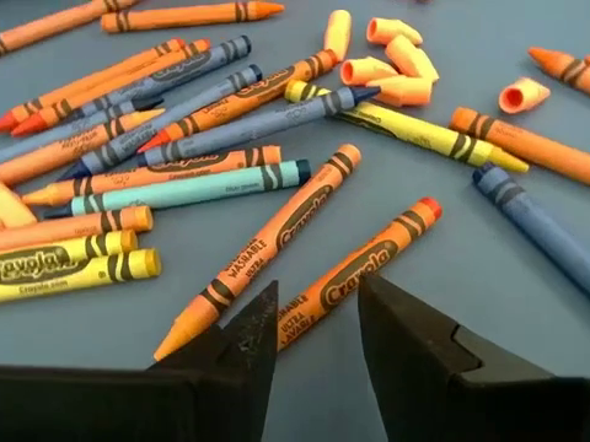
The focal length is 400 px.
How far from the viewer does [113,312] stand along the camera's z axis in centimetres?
11.3

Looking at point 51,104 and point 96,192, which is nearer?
point 96,192

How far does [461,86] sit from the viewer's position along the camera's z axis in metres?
0.166

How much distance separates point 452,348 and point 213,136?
0.350 feet

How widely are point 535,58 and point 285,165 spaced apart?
0.394 feet

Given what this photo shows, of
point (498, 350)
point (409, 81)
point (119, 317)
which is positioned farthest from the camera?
point (409, 81)

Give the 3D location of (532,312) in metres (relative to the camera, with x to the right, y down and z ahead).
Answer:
(0.065, 0.025, 0.112)

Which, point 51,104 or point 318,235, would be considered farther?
point 51,104

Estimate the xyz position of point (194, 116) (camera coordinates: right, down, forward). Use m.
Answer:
(-0.039, -0.040, 0.152)

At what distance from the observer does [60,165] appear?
14.8 cm

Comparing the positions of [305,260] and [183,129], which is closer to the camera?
[305,260]

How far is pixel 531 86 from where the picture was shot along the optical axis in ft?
0.503

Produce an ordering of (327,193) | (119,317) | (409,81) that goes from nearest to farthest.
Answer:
(119,317)
(327,193)
(409,81)

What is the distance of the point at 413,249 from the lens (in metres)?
0.123

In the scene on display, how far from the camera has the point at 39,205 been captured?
136 millimetres

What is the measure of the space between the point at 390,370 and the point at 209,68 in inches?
5.74

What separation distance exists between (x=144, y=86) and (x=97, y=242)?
0.077 meters

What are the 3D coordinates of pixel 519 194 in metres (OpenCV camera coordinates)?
(0.069, -0.008, 0.127)

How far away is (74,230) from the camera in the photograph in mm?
123

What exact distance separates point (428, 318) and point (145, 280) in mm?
82

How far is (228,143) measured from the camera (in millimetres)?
143

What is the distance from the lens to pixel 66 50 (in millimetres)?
189
